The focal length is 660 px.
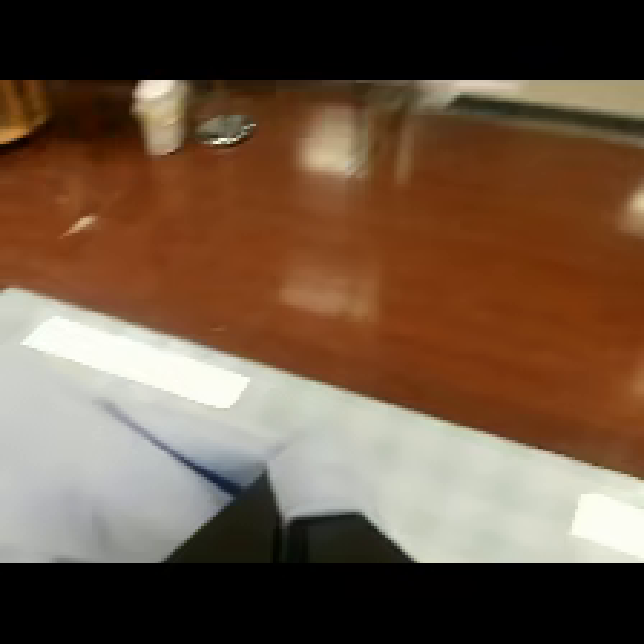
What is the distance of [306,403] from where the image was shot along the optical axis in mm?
884

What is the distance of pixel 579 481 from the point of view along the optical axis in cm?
77.7

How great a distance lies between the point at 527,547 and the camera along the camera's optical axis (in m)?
0.730

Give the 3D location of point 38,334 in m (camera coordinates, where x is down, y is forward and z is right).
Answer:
(-0.035, 1.010, -0.369)

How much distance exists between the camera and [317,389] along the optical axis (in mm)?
898

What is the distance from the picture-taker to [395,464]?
0.811 metres

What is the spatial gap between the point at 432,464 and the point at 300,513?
668 mm

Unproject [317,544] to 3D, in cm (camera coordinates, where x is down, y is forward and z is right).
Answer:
(4.2, 14.7, 0.8)

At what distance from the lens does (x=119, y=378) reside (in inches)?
36.98

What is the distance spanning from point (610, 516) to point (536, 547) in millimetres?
96

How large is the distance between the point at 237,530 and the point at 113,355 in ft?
2.813

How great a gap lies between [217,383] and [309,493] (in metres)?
0.748

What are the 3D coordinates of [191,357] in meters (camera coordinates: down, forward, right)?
(0.000, 0.953, -0.128)

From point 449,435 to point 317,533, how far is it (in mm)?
715

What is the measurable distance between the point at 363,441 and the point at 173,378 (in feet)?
0.932

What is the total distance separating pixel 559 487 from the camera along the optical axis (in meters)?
0.771

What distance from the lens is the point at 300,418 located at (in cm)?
86.9

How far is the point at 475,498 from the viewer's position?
2.532 ft
